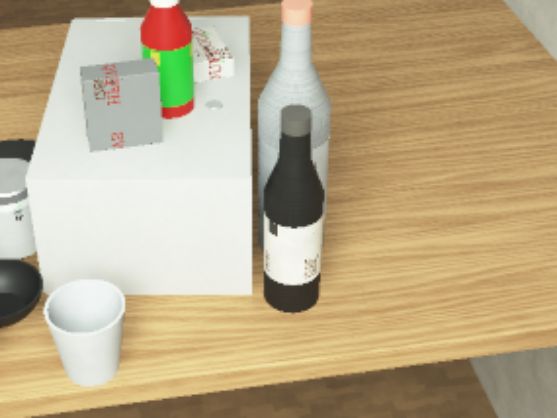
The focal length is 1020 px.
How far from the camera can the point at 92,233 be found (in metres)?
1.043

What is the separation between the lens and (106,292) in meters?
0.996

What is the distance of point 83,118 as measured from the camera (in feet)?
3.570

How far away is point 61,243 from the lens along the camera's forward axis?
3.446 feet

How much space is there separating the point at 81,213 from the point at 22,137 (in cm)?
34.7

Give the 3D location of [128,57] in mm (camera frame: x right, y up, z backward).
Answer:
(-179, 180, -1192)

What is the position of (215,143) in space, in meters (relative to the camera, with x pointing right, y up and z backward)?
(-0.065, 0.068, -1.054)

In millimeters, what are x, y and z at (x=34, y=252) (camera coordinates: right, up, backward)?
(-276, -50, -1138)

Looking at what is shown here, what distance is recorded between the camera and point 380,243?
3.849 feet

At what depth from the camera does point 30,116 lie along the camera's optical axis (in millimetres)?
1370

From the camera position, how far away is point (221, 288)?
1.095 metres

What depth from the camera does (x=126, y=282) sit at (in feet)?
3.564

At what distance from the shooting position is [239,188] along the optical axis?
101.3 centimetres
